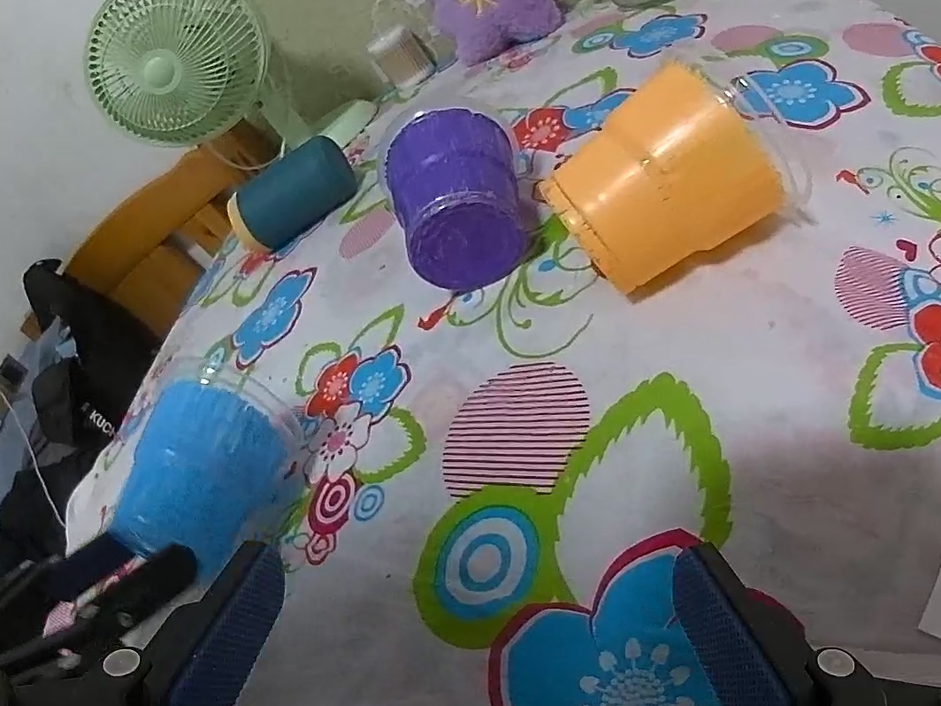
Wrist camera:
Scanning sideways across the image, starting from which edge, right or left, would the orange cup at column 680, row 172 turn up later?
left
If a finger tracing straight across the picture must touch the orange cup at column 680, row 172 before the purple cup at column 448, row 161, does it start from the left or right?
right
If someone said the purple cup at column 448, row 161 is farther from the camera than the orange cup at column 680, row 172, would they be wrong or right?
right
